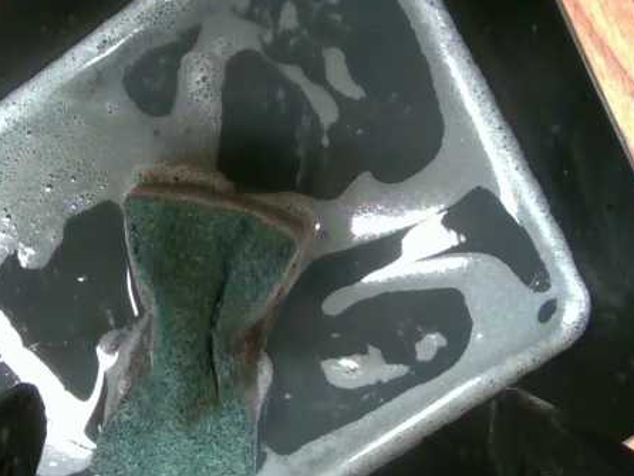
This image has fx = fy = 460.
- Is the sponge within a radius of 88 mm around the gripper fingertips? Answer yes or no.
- yes
